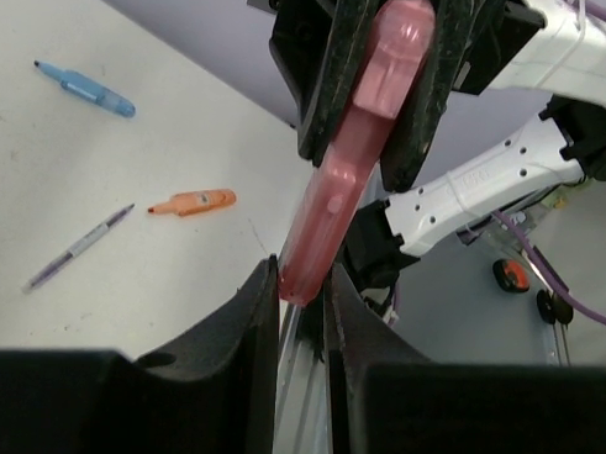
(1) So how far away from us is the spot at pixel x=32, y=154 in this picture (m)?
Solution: About 0.511 metres
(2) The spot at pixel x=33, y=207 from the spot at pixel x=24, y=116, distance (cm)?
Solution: About 11.5 centimetres
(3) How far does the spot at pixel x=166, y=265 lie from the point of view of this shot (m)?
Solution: About 0.532 metres
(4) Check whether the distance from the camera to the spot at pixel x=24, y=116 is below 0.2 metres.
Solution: Nope
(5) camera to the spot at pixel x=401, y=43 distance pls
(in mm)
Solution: About 89 millimetres
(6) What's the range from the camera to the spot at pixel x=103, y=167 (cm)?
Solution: About 55.1 centimetres
